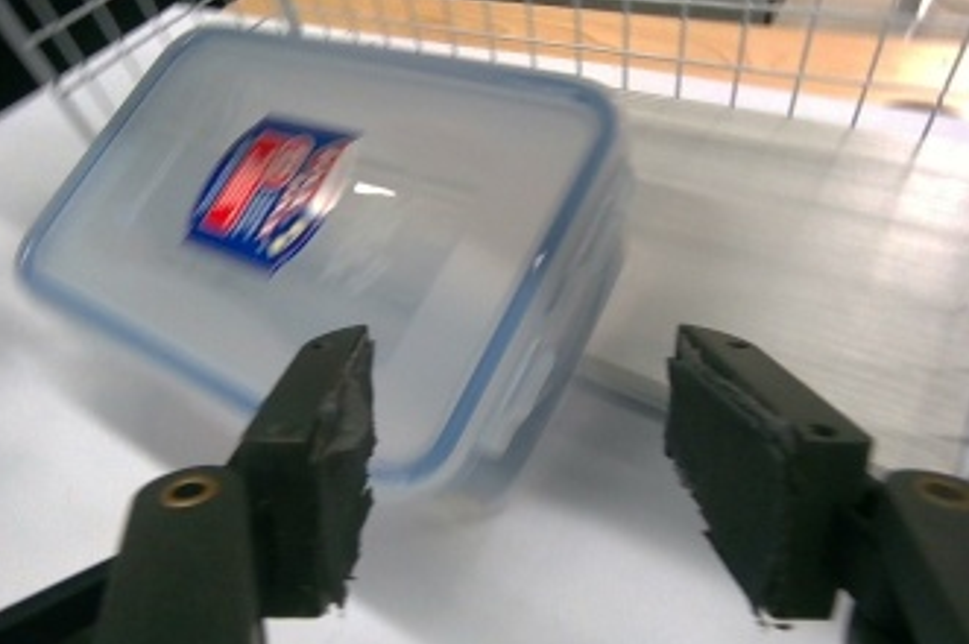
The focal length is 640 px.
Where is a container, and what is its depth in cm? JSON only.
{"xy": [458, 256], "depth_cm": 17.6}
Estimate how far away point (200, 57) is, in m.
0.240
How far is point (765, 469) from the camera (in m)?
0.074
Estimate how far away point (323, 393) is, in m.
0.081
